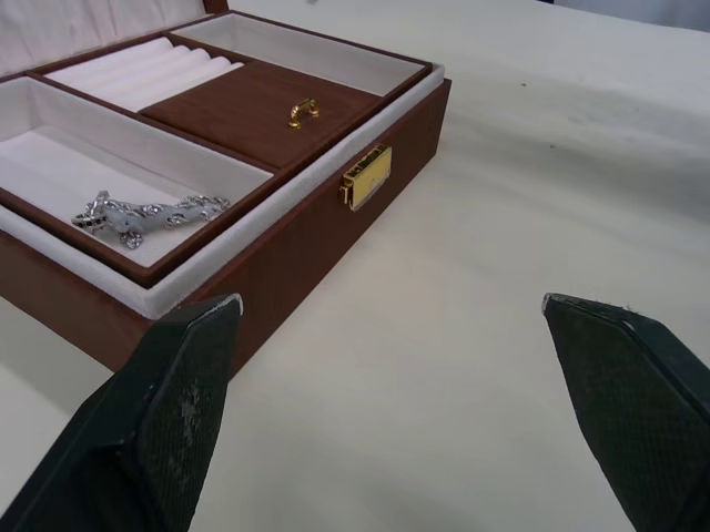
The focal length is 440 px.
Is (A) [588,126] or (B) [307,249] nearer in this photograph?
(B) [307,249]

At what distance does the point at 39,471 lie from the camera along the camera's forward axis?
0.05 metres

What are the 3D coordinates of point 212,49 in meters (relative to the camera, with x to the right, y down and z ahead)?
(-0.082, -0.125, 0.249)

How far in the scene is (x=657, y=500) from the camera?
6.5 centimetres

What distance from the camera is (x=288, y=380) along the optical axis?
0.17m

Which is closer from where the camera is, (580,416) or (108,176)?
(580,416)

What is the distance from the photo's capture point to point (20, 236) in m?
0.13

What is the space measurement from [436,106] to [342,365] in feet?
0.55

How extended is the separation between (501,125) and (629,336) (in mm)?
298

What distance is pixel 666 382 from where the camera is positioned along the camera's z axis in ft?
0.20

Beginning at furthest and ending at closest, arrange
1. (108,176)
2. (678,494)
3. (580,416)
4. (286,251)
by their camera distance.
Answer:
(108,176), (286,251), (580,416), (678,494)

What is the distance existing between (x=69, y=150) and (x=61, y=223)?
108 millimetres

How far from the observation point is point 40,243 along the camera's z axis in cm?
12.9

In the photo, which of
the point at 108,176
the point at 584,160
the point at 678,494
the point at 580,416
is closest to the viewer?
the point at 678,494

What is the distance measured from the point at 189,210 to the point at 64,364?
0.07m

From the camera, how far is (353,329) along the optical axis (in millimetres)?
186

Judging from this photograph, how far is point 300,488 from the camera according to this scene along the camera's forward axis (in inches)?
5.34

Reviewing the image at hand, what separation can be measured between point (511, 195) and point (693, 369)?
217 millimetres

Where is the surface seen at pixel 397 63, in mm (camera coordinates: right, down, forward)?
(26, -123, 265)

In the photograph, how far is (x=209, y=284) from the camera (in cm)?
13.1

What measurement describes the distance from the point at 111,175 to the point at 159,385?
17.5 centimetres

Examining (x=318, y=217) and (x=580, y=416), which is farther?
(x=318, y=217)

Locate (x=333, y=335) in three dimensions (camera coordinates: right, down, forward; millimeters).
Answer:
(-9, 29, 183)
